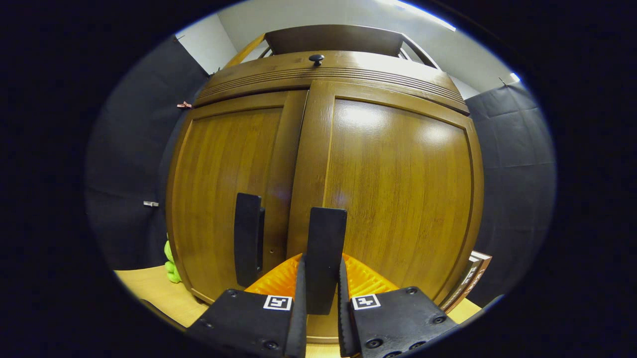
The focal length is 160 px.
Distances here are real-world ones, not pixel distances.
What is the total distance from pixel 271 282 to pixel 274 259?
0.346 ft

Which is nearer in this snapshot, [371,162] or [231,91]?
[371,162]

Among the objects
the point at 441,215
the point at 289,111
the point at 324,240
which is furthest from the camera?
the point at 289,111

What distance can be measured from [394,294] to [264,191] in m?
0.18

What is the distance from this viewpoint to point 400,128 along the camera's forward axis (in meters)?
0.16

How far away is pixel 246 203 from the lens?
0.15m

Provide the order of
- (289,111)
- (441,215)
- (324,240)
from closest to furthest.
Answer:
(324,240) → (441,215) → (289,111)

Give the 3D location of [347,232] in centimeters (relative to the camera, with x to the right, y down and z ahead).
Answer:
(2.9, 5.9, 15.7)

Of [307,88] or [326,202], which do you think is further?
[307,88]

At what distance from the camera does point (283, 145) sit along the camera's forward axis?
0.20 metres

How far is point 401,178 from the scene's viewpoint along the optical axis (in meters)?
0.16

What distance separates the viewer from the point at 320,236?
0.385ft

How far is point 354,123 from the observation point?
0.17 metres

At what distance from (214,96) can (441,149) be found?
40.7cm

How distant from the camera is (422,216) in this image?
149 millimetres

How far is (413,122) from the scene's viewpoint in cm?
16.3

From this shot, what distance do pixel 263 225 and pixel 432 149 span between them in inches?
9.27

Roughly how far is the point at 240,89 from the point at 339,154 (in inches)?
9.39

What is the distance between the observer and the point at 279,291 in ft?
0.24

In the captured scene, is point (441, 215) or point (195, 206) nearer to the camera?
point (441, 215)

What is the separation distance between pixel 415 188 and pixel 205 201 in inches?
11.42

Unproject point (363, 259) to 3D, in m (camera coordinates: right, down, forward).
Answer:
(0.048, 0.095, 0.151)

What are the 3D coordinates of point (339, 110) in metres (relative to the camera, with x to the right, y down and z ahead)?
(0.024, -0.099, 0.173)
